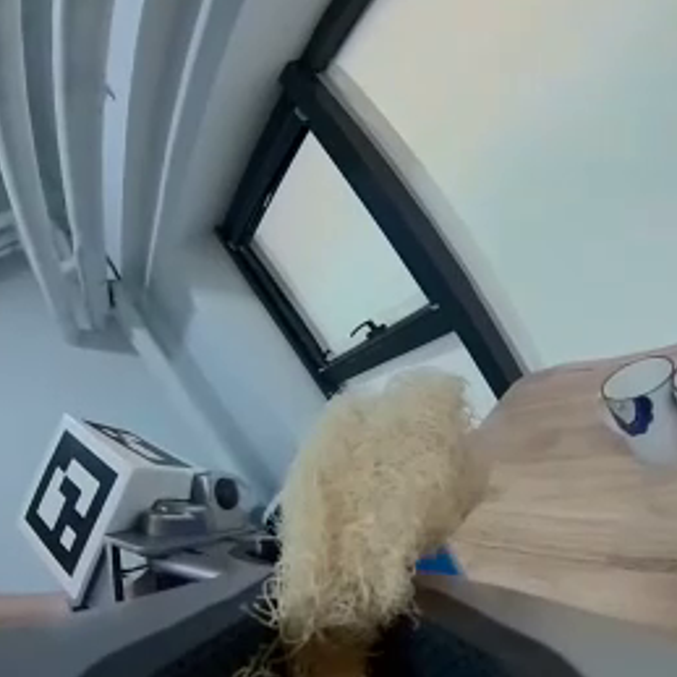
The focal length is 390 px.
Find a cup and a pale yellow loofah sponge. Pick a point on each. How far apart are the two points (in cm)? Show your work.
Cup: at (660, 424), depth: about 30.6 cm
Pale yellow loofah sponge: at (388, 474), depth: about 9.6 cm
Gap across the image: about 28.8 cm
Depth gap = 30.6 - 9.6 = 21.0 cm
Distance = sqrt(gap across the image^2 + depth gap^2) = sqrt(28.8^2 + 21.0^2) = 35.6 cm
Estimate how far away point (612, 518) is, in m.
0.320
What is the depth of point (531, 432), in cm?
56.6
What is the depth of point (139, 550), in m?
0.139
